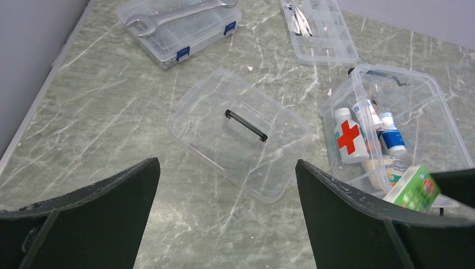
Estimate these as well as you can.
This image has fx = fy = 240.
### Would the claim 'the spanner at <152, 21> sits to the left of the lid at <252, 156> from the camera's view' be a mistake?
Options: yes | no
no

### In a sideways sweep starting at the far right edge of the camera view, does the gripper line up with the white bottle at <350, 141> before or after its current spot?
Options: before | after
before

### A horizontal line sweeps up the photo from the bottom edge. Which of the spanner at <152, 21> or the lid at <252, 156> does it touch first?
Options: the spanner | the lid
the lid

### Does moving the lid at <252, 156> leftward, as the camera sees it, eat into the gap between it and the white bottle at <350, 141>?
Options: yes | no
no

